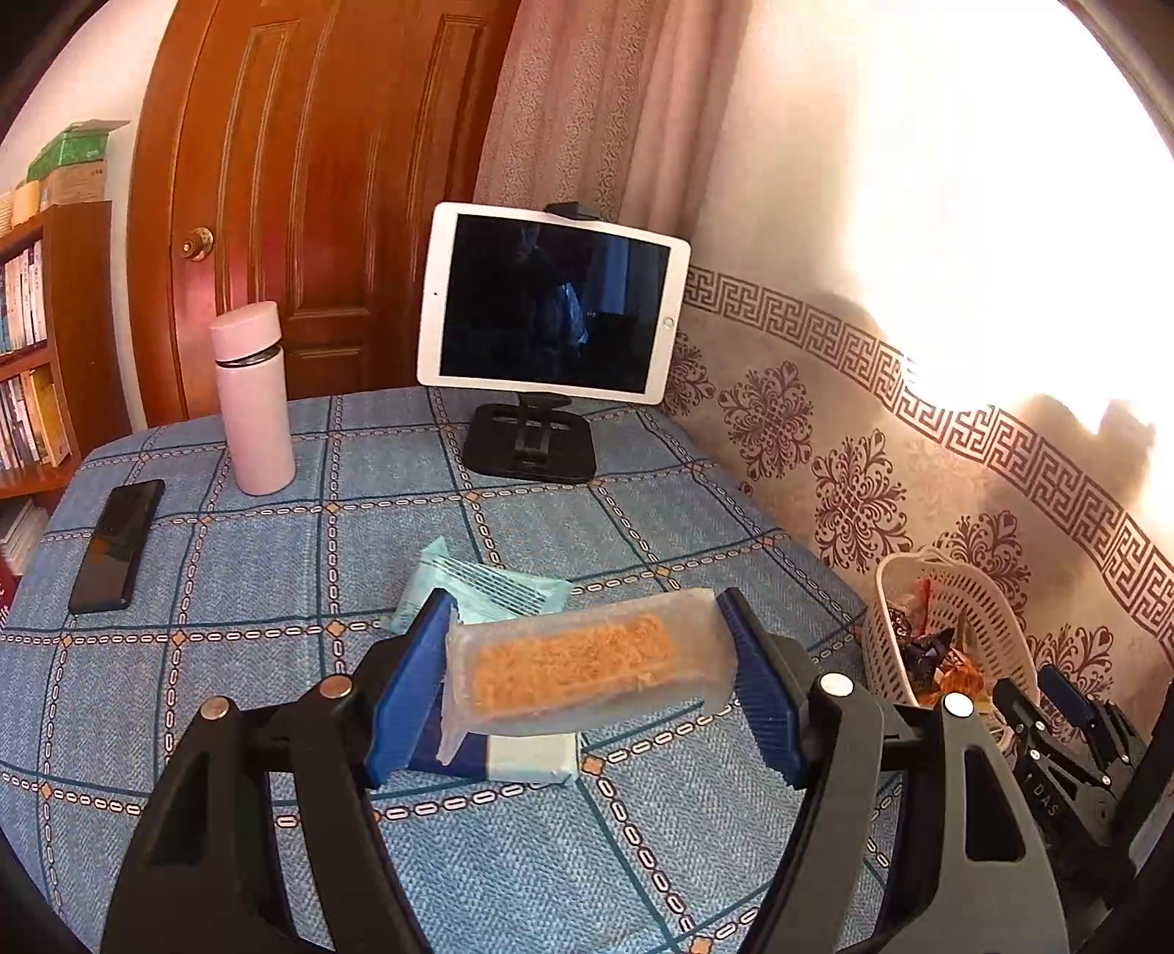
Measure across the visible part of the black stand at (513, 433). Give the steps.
Physical size ~ 13.8 cm
Edge pixels: (470, 429), (592, 442)
Size in the image = sqrt((592 - 470)**2 + (442 - 429)**2) = 123 px
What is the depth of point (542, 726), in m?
0.098
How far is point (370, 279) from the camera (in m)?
0.793
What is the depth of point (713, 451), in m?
0.557
